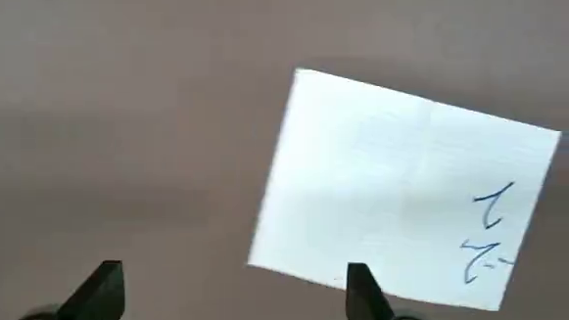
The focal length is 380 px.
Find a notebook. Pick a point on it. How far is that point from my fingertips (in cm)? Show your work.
Where the fingertips would meet: at (237, 267), depth: about 15.6 cm
Notebook: at (403, 182), depth: about 38.4 cm
Ahead = object depth - fingertip depth = 38.4 - 15.6 = 22.8 cm
Right of the fingertips: about 15.7 cm
Down from the fingertips: about -1.2 cm
Distance = sqrt(ahead^2 + right^2 + down^2) = sqrt(22.8^2 + 15.7^2 + (-1.2)^2) = 27.7 cm
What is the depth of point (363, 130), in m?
0.374
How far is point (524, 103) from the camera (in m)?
0.379
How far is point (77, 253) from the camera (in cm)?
38.8
